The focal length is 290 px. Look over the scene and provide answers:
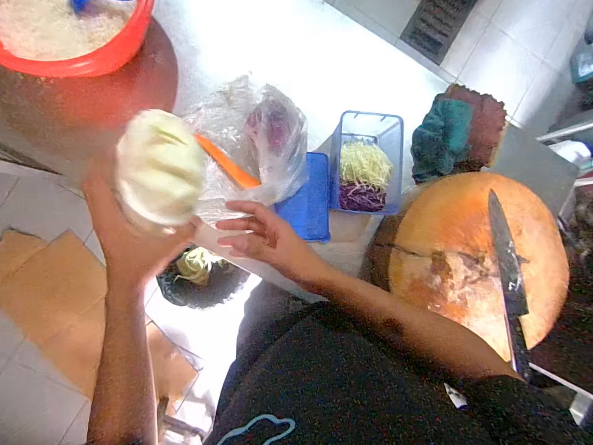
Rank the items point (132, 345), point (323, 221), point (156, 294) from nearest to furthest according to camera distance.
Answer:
1. point (132, 345)
2. point (323, 221)
3. point (156, 294)

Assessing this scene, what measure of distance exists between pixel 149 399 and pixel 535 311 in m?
0.726

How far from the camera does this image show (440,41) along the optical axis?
1469 mm

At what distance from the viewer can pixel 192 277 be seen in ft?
3.906

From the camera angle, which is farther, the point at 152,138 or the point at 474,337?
the point at 474,337

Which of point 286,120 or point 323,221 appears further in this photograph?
point 323,221

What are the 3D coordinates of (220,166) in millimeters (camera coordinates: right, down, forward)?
(-157, -114, 588)

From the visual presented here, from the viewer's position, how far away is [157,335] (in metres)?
1.351

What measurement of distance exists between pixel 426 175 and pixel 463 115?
0.135 meters

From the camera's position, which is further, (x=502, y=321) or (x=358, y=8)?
(x=358, y=8)

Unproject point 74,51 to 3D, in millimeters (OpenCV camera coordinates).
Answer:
(-384, -297, 496)

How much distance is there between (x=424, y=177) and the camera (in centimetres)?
62.8

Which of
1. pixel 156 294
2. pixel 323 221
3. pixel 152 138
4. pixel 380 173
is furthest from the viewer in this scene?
pixel 156 294

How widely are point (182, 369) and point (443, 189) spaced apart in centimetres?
142.2

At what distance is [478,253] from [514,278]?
88 millimetres

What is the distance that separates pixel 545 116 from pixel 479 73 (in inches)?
16.16

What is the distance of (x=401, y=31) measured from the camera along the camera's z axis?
146.8cm

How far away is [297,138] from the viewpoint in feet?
1.760

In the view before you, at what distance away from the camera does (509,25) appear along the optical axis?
1.461 meters

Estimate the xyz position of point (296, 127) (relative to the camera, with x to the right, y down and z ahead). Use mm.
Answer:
(0, -175, 528)

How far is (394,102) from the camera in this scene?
2.282 ft

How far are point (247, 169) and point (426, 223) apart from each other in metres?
0.378

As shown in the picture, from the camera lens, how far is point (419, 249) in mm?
562
